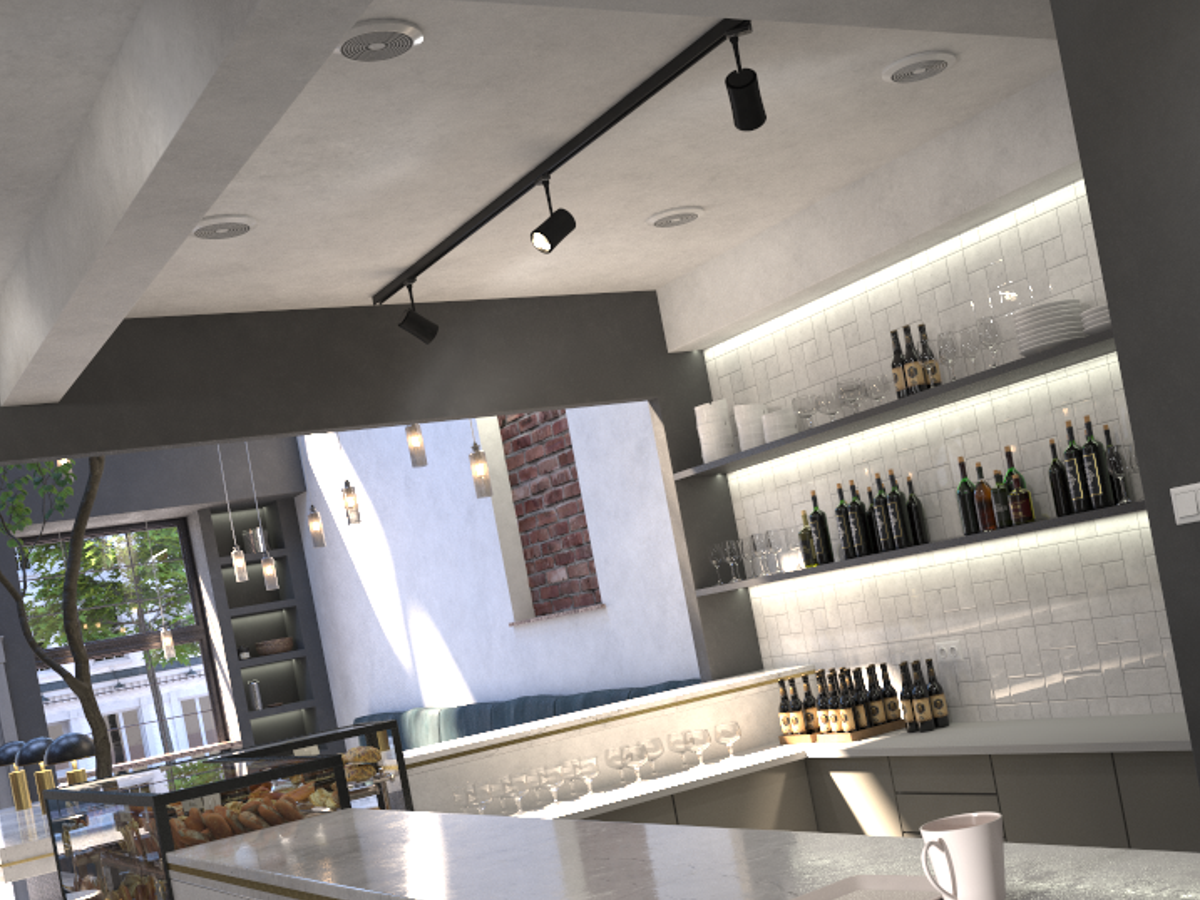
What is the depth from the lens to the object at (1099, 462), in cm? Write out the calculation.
Edges: (1087, 415), (1104, 507)
Physical size across the view ~ 31.4 cm
Size in pixels = sqrt((1104 - 1087)**2 + (507 - 415)**2) = 94 px
Focal length ~ 1480 px
Depth = focal length * physical size / size in pixels = 1480 * 31.4 / 94 = 494.4 cm
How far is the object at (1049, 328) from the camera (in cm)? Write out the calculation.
Edges: (1015, 330), (1084, 330)
Physical size across the view ~ 23.6 cm
Size in pixels = 1084 - 1015 = 69 px
Depth = focal length * physical size / size in pixels = 1480 * 23.6 / 69 = 506.2 cm
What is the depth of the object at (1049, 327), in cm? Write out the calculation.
Edges: (1015, 324), (1084, 324)
Physical size across the view ~ 23.7 cm
Size in pixels = 1084 - 1015 = 69 px
Depth = focal length * physical size / size in pixels = 1480 * 23.7 / 69 = 508.3 cm
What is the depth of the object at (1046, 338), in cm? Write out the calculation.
Edges: (1018, 341), (1083, 330)
Physical size across the view ~ 22.7 cm
Size in pixels = sqrt((1083 - 1018)**2 + (341 - 330)**2) = 66 px
Depth = focal length * physical size / size in pixels = 1480 * 22.7 / 66 = 509.0 cm
